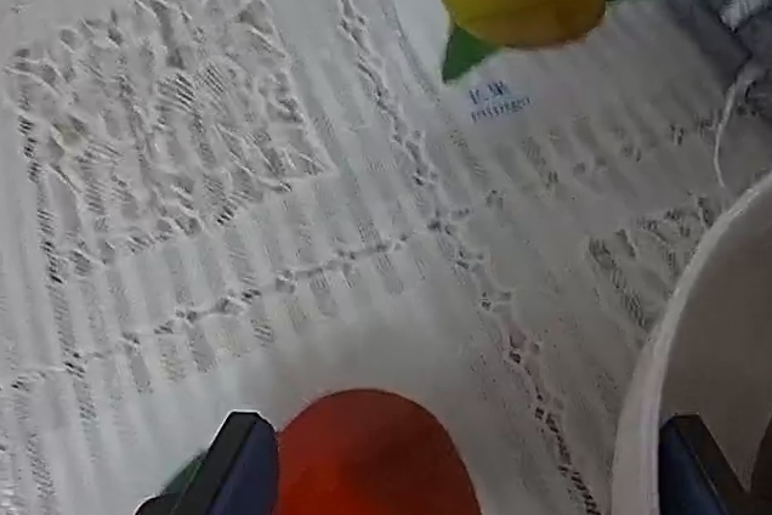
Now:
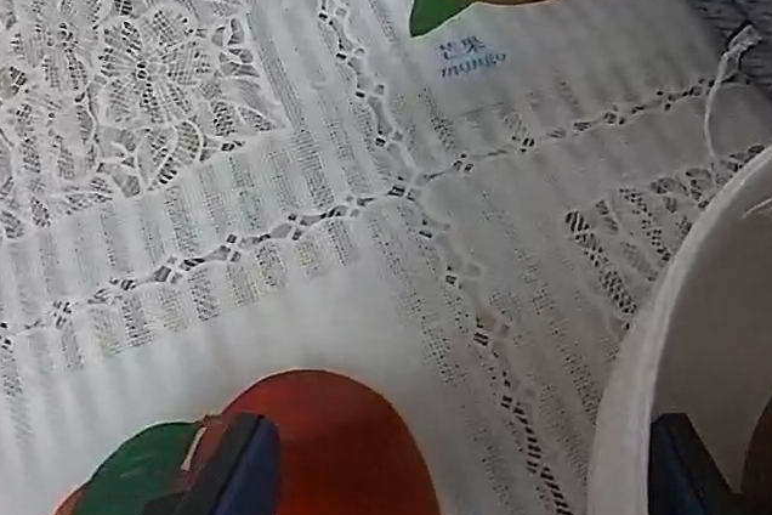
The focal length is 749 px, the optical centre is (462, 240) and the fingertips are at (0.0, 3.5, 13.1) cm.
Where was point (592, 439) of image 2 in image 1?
[614, 446]
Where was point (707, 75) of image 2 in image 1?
[715, 109]
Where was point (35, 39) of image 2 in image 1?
[94, 91]
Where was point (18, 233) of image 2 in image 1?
[87, 271]
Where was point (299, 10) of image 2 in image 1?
[337, 60]
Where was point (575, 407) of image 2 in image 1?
[601, 417]
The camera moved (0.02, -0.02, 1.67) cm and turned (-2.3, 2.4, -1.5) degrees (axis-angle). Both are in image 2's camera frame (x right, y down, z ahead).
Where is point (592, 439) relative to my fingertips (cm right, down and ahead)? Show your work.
Same point in image 1: (614, 446)
Lens distortion: too large to triangulate
Depth ≈ 14.2 cm
Right of the camera ≈ 2.6 cm
Down from the camera ≈ 3.9 cm
From the fingertips = (right, down, depth) - fingertips = (2.6, 3.9, 14.2) - (0.0, 3.5, 13.1) = (2.6, 0.4, 1.1) cm
Between the fingers? maybe
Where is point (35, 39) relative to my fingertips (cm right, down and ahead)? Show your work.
Same point in image 1: (94, 91)
Lens distortion: too large to triangulate
Depth ≈ 16.4 cm
Right of the camera ≈ -10.9 cm
Down from the camera ≈ -5.1 cm
From the fingertips = (right, down, depth) - fingertips = (-10.9, -5.1, 16.4) - (0.0, 3.5, 13.1) = (-10.9, -8.6, 3.3) cm
Between the fingers? no
